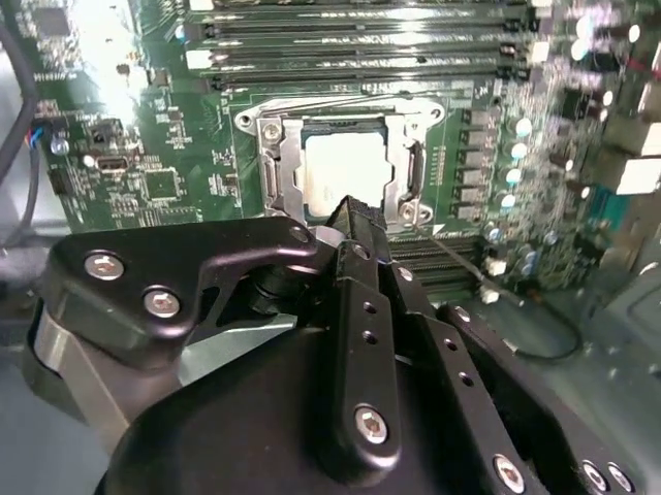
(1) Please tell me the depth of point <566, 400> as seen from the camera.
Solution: 20.2 centimeters.
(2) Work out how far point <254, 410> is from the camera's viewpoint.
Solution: 6.6 centimeters.
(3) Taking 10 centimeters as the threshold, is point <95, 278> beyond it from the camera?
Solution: No.
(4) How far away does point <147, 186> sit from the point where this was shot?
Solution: 20.8 centimeters.
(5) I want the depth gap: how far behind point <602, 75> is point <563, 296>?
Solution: 6.6 centimeters.
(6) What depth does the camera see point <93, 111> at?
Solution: 18.8 centimeters.
